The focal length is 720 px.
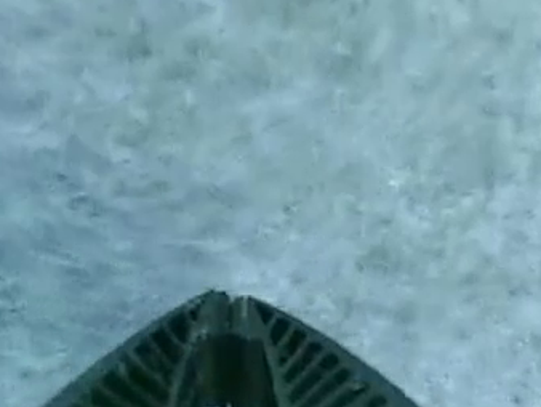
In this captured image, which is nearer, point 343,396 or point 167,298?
point 343,396

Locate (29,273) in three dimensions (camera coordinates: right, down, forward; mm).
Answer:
(-46, 13, 140)

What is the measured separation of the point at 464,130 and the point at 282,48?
1.67 inches

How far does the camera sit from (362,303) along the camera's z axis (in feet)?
0.482

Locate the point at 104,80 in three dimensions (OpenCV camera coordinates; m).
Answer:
(-0.033, -0.025, 0.145)

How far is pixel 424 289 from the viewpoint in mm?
149

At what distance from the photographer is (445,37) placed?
0.153 m

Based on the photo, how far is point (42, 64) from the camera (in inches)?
5.66

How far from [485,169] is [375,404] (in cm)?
7.2

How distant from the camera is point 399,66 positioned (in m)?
0.151

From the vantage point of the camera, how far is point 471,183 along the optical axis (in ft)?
0.496

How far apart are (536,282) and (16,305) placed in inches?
4.13

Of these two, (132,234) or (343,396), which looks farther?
(132,234)

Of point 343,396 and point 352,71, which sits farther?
point 352,71

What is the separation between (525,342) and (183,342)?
0.077 meters

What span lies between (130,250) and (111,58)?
39 millimetres

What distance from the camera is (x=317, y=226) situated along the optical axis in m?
0.147

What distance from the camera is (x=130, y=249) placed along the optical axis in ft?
0.468

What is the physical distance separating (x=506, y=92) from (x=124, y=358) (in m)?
0.097

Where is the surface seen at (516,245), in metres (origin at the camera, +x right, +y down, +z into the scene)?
(0.052, 0.009, 0.152)

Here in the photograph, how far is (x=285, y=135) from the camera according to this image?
14.8cm
